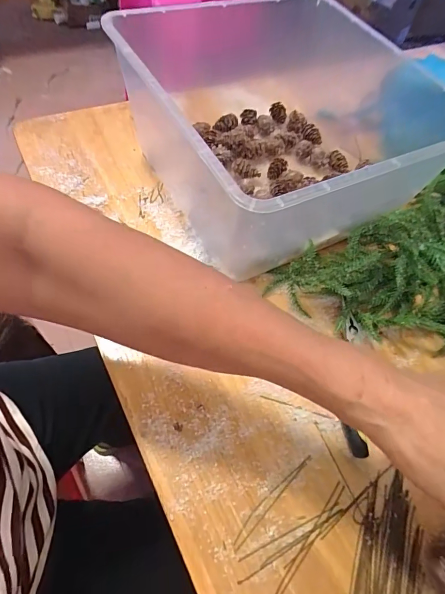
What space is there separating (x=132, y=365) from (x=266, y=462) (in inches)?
5.73

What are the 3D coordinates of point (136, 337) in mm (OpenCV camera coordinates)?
(-52, 24, 227)

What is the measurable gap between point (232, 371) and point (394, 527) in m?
0.20

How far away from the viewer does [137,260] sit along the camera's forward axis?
0.702 ft

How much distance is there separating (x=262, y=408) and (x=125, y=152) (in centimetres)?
37.8

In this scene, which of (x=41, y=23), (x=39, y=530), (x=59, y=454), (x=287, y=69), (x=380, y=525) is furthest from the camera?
(x=41, y=23)

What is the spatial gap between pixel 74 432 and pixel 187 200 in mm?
376

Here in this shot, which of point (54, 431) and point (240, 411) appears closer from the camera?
point (240, 411)

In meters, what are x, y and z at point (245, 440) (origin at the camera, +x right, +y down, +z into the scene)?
(0.019, 0.124, 0.324)

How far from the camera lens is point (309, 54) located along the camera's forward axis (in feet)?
1.96

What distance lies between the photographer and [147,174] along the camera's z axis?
48.8 cm

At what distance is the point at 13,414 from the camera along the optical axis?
403 millimetres

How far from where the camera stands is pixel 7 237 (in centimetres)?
19.2

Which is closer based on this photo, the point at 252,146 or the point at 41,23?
the point at 252,146

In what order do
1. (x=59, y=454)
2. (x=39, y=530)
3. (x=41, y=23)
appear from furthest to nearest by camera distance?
(x=41, y=23) → (x=59, y=454) → (x=39, y=530)

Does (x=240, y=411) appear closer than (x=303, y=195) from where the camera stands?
No

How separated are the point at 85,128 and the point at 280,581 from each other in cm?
55.3

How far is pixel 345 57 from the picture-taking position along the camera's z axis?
595 mm

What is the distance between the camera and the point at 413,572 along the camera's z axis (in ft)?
0.93

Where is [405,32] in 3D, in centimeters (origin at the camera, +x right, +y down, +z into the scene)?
(102.6, -147.6, 210.0)

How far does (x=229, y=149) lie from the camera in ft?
1.58

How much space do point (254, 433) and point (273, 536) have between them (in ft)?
0.25

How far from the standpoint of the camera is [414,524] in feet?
0.99
